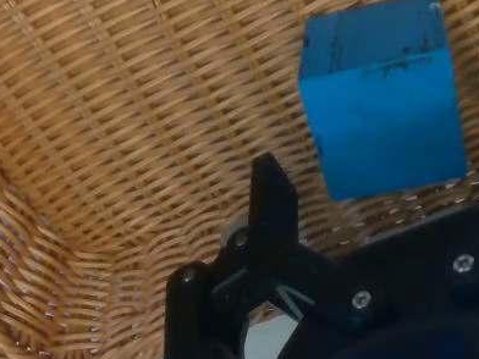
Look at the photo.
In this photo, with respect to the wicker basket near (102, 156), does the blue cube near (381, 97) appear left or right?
Right
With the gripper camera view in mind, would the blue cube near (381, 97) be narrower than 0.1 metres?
Yes
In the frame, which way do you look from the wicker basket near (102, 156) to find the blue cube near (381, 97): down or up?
Up
